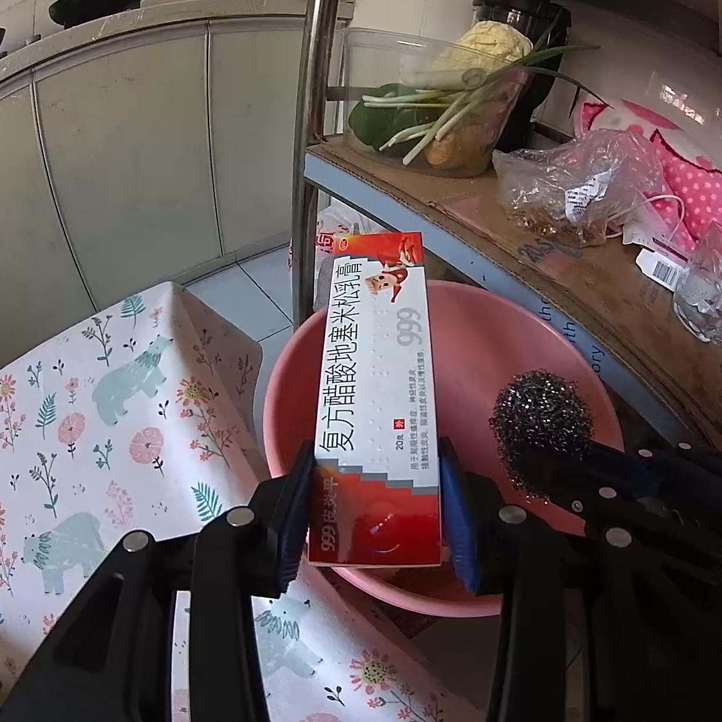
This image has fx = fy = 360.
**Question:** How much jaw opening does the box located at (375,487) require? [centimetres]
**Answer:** Just about 3.8 cm.

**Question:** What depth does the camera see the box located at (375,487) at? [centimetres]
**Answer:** Roughly 10.4 cm from the viewpoint.

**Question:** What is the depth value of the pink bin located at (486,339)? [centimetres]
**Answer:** Roughly 28.3 cm from the viewpoint.

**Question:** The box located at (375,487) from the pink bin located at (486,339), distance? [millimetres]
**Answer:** I get 207 mm.

